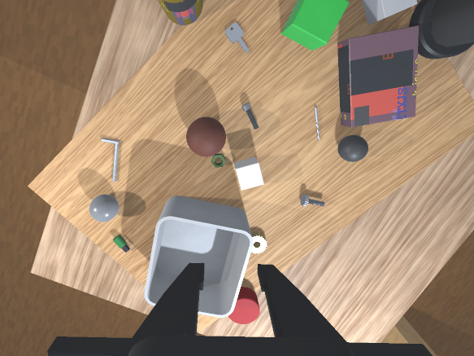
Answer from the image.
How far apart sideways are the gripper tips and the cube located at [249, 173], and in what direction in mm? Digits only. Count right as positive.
+41
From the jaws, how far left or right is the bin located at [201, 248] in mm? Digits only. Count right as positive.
-33
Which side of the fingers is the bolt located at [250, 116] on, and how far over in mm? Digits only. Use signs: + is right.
+44
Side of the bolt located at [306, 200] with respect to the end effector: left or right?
right
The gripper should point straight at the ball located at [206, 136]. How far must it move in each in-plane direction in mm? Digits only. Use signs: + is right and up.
-21, +34
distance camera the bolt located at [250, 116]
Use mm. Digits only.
371
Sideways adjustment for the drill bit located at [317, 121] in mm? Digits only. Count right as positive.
+145
